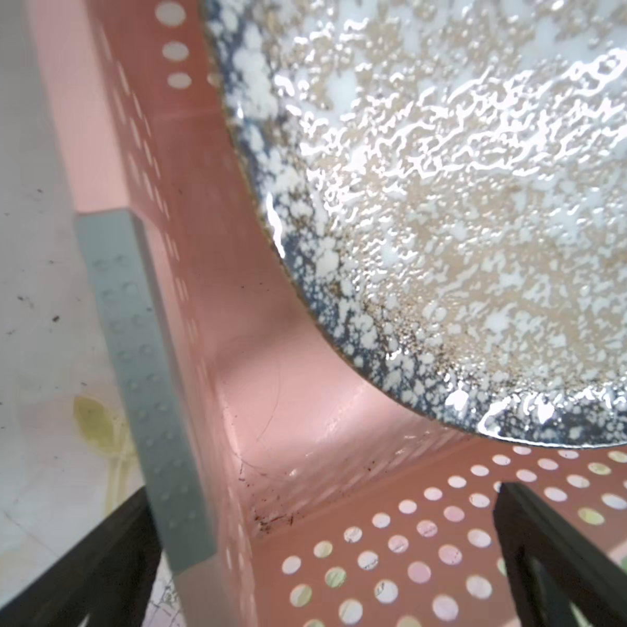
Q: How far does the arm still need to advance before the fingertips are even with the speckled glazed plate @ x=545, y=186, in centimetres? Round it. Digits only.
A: 6
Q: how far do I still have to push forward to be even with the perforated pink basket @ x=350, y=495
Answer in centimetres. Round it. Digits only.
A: 6
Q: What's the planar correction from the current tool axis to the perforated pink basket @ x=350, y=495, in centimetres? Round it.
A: right: 1 and down: 8
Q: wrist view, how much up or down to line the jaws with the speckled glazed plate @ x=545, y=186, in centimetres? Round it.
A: up: 7
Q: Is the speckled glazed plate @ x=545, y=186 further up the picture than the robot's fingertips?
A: yes
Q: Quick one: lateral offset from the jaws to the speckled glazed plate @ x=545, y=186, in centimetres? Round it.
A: right: 7
